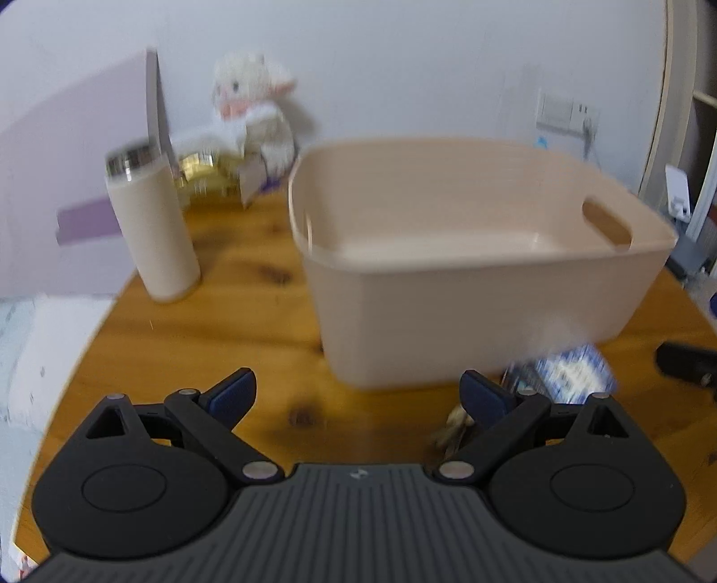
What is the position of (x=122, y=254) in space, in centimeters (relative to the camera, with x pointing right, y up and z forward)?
(-54.2, 8.6, 61.9)

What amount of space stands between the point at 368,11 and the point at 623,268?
0.591 m

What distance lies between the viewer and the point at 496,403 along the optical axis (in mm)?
106

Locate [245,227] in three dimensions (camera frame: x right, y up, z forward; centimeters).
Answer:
(-14.9, 8.5, 41.2)

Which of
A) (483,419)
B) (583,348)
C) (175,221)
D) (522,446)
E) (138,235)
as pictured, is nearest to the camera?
(522,446)

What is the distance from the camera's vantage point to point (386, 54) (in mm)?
505

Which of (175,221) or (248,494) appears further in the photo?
(175,221)

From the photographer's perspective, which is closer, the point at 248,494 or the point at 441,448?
the point at 248,494

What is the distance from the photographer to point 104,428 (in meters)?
0.069

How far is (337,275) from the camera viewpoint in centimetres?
14.9

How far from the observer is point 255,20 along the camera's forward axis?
0.446m

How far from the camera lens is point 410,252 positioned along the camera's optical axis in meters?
0.349

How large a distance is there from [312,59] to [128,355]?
571mm

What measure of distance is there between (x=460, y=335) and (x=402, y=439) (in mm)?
79

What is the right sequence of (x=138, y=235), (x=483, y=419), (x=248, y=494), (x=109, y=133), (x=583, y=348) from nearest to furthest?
(x=248, y=494), (x=483, y=419), (x=583, y=348), (x=138, y=235), (x=109, y=133)

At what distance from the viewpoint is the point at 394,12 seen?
17.67 inches

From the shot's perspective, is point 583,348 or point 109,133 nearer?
point 583,348

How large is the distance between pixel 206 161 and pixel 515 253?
44.9 cm

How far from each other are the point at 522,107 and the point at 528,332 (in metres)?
0.604

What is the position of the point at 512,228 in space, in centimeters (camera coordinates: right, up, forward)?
(18.3, 7.7, 36.6)

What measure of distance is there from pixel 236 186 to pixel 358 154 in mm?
223

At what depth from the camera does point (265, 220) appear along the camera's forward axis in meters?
0.422

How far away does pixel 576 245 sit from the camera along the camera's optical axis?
312mm
